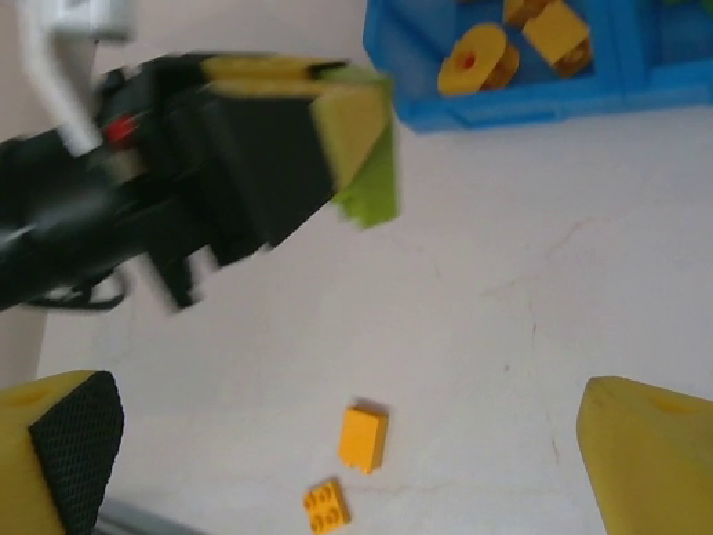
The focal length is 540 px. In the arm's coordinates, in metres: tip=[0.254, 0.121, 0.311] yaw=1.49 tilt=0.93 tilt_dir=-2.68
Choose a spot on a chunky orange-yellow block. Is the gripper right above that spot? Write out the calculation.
Chunky orange-yellow block: pixel (324, 505)
Spot straight below the gripper: (622, 379)
Offset right in the image ≈ -0.221 m
Offset up in the image ≈ -0.097 m
Image right, in the arm's axes = (cos(yaw), sin(yaw)) = (cos(1.49), sin(1.49)) = (0.081, 0.997)
Image up, in the arm's axes = (-sin(yaw), cos(yaw)) = (-0.997, 0.081)
Move = offset right × image right + offset up × image up = -0.221 × (0.081, 0.997) + (-0.097) × (-0.997, 0.081) = (0.079, -0.228) m
Goal = tip + move = (0.254, 0.121) + (0.079, -0.228) = (0.333, -0.107) m
Length of the move = √(0.079² + (-0.228)²) = 0.241 m
Lined up (within 0.02 m)? 0.241 ≥ 0.02, so no
